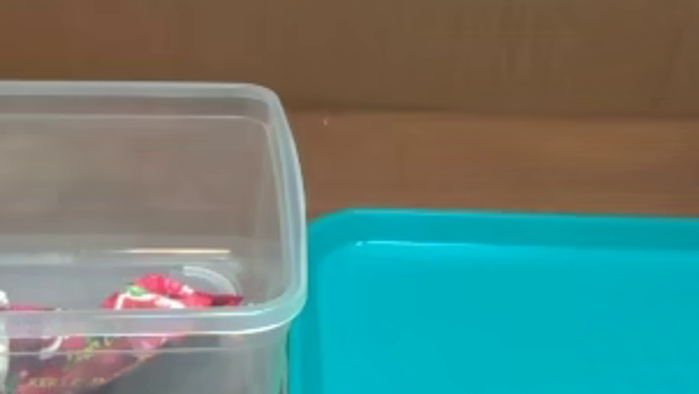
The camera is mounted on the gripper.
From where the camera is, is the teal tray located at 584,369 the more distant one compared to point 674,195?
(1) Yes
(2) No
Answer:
2
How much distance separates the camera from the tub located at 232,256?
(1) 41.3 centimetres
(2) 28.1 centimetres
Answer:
1
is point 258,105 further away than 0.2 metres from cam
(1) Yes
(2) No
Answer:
1
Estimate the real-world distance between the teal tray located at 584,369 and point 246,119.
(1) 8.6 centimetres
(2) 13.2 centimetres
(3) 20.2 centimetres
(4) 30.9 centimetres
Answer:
3
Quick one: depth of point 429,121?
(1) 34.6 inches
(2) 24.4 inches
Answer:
2
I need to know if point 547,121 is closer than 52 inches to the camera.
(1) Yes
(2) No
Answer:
1
